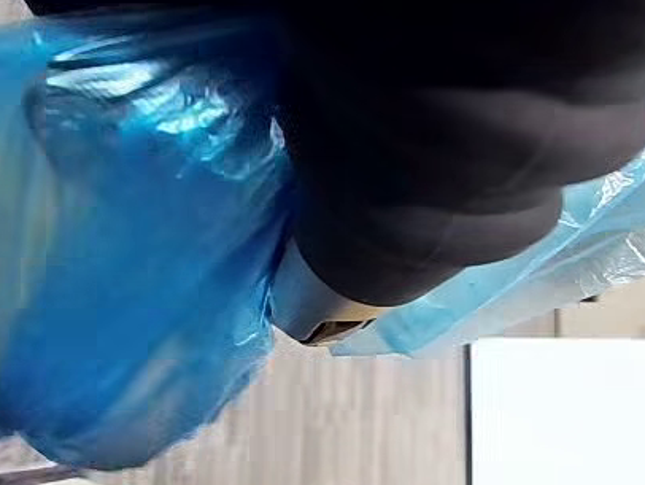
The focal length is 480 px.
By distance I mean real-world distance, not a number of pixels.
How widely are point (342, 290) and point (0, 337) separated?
0.09 meters

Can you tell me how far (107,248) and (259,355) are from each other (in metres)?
0.05

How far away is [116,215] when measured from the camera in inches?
3.67

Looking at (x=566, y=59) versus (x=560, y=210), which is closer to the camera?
(x=566, y=59)

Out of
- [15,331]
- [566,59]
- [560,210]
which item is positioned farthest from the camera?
[15,331]

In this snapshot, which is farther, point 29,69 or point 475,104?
point 29,69

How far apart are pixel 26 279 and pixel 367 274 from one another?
0.247 feet

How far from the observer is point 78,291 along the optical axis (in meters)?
0.11

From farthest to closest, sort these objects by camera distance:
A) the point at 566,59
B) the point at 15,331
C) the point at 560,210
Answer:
the point at 15,331 → the point at 560,210 → the point at 566,59

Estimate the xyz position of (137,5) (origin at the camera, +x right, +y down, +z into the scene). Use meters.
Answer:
(-0.028, -0.036, 0.073)

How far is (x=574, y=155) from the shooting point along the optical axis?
61 mm

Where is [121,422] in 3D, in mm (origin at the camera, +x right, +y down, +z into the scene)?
(-54, 48, 127)

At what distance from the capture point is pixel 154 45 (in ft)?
0.25

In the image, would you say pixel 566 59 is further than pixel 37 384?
No

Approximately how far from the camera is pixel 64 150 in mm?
87

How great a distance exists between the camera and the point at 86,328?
0.12 m

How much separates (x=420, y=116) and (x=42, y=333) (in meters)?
0.11

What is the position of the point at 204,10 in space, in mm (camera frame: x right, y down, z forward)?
(-18, -35, 72)

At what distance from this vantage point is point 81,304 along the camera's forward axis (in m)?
0.11

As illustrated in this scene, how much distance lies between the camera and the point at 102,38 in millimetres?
78

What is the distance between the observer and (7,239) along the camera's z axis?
0.330 feet
